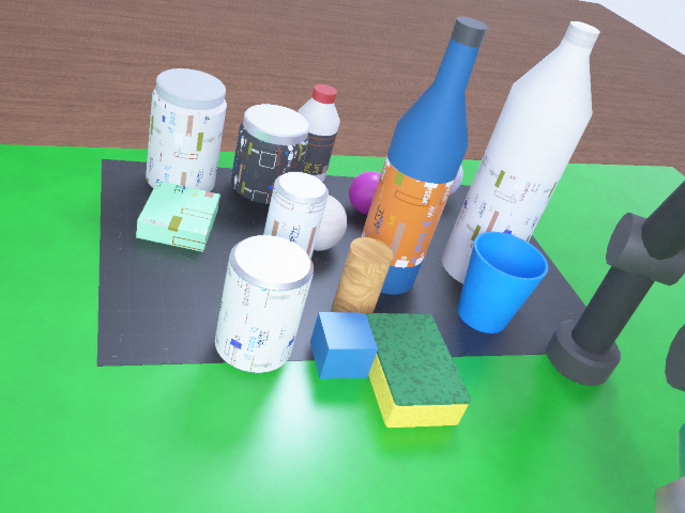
Operator: If you measured straight from the cylinder near (362, 276) to the bottle near (424, 161) with a ruler, what would you get (centimeters)? Answer in JSON.
Robot: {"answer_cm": 12.8}
Operator: what depth is the box near (178, 216) at
In centimeters, please. Answer in JSON.
Robot: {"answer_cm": 74.5}
Operator: Work out how far the cylinder near (362, 276) is from the camera's viewpoint. In centimeters, please. Answer in JSON.
Robot: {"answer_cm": 66.7}
Operator: From where this photo was taken, how far away is the sponge near (414, 372) (centimeters)? Answer in JSON.
Robot: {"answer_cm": 62.3}
Operator: At what distance from the camera does the bottle near (424, 161) appear (centimeters)? Answer in JSON.
Robot: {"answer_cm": 66.5}
Operator: Is it the spot at (667, 366) or the spot at (549, 252) that's closer to the camera? Answer in JSON.
Robot: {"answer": "spot at (667, 366)"}
